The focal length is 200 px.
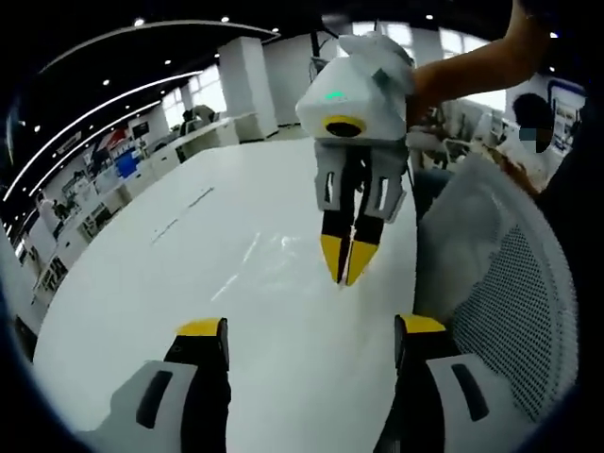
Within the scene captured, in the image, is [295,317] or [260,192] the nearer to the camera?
[295,317]

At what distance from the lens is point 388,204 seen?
198mm

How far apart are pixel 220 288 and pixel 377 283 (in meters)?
0.259

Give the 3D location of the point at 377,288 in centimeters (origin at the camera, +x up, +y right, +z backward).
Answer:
(-9.8, 11.3, -30.0)

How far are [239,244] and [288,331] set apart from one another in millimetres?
212

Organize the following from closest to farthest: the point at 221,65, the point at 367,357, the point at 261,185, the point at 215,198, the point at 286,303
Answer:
the point at 367,357, the point at 286,303, the point at 215,198, the point at 261,185, the point at 221,65

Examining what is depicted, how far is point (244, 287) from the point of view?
300 mm

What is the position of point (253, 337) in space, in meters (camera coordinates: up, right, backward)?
(-0.145, -0.072, -0.230)

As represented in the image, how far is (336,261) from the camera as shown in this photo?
0.240 metres

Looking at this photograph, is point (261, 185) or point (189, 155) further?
point (189, 155)

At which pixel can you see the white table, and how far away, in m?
(179, 274), 0.311 m

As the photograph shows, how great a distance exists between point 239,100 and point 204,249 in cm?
465.5

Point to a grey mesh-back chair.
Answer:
(510, 274)

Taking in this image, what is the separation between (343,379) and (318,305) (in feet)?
0.387

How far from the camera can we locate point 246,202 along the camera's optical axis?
20.95 inches

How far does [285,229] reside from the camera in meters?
0.429

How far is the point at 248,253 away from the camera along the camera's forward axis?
0.366 metres

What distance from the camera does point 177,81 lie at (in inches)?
144.12

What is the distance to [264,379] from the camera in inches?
7.17
